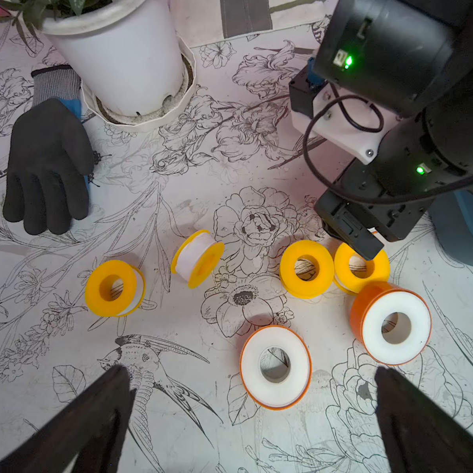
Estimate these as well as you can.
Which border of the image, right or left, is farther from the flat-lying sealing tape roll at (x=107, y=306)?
right

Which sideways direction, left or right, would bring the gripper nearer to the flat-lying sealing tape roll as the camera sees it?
left

